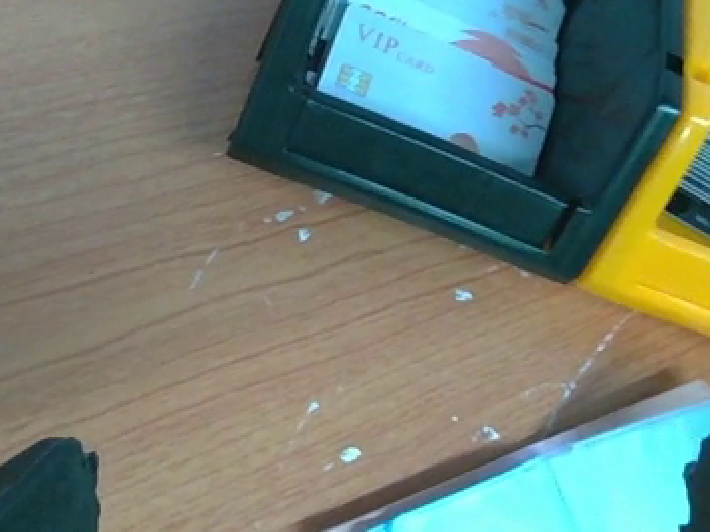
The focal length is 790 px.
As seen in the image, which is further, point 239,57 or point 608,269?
point 239,57

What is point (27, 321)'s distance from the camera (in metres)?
0.223

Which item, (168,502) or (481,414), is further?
(481,414)

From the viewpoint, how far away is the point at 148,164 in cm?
25.0

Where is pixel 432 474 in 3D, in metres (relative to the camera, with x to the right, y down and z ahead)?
(0.024, 0.064, 0.251)

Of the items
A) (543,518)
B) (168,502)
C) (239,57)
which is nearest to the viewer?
(168,502)

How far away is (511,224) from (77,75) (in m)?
0.147

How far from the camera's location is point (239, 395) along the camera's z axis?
23.7 centimetres

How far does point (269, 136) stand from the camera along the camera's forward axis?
0.227 metres

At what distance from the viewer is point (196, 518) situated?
8.77 inches

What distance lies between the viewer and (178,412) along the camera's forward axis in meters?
0.230

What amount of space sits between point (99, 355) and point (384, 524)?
0.093m

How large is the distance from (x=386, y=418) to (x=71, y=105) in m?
0.139

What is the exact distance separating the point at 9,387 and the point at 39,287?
0.029 metres

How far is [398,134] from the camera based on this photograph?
0.229 metres

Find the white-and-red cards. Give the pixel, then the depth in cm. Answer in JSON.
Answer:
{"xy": [454, 17], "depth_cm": 28.8}

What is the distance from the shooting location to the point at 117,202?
0.243 metres

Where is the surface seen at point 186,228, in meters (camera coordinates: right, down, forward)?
(-0.052, -0.012, 0.248)
